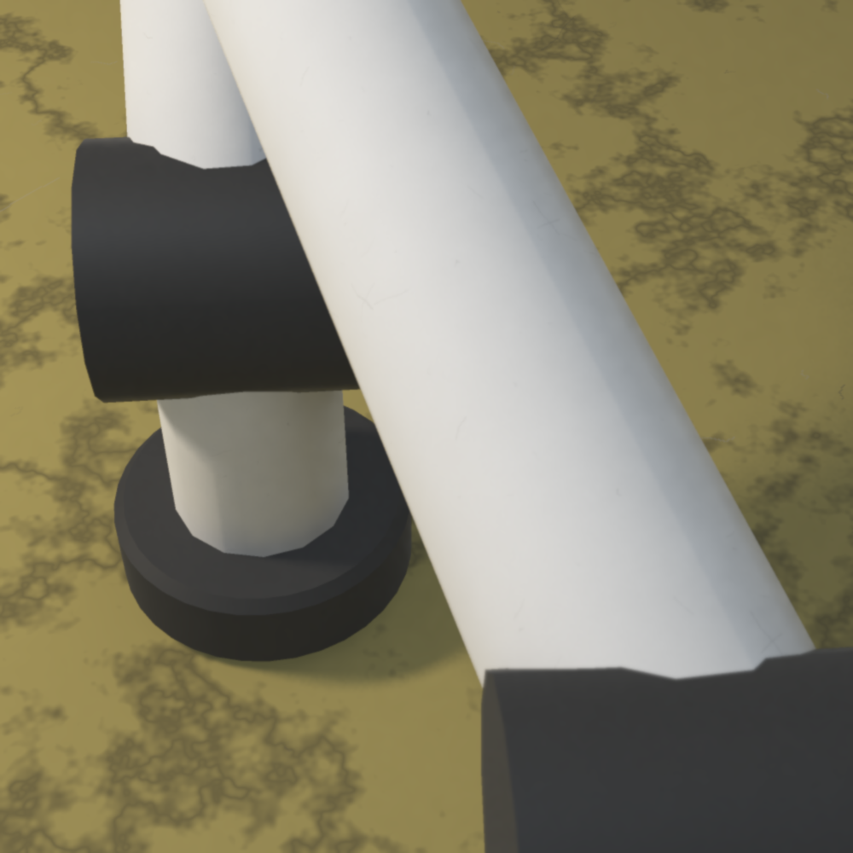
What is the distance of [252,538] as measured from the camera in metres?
0.558

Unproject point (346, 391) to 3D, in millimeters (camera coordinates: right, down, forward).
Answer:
(-33, -15, 670)

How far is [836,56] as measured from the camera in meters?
0.836

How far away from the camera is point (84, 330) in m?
0.473

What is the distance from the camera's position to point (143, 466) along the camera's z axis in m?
0.594

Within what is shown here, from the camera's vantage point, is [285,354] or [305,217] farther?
[285,354]

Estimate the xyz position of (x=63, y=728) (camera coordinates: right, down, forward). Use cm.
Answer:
(-12.5, 10.4, 55.8)

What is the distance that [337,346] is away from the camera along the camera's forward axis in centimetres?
48.2

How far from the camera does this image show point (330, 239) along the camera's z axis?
1.218ft

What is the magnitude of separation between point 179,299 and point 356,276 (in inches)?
4.83

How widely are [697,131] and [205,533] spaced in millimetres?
357

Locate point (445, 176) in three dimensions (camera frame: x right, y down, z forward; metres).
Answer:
(0.004, -0.055, 0.359)

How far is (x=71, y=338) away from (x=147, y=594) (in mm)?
164

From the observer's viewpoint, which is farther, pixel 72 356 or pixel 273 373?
pixel 72 356

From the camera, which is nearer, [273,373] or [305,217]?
[305,217]

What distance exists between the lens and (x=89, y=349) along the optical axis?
0.477m

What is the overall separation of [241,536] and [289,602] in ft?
0.092

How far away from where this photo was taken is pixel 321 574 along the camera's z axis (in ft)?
1.836

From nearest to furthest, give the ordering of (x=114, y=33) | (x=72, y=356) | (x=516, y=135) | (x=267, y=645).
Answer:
1. (x=516, y=135)
2. (x=267, y=645)
3. (x=72, y=356)
4. (x=114, y=33)

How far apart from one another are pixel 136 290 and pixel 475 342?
16.5 centimetres

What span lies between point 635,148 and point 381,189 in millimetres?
442

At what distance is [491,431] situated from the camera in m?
0.324

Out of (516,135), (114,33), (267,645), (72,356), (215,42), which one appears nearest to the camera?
(516,135)
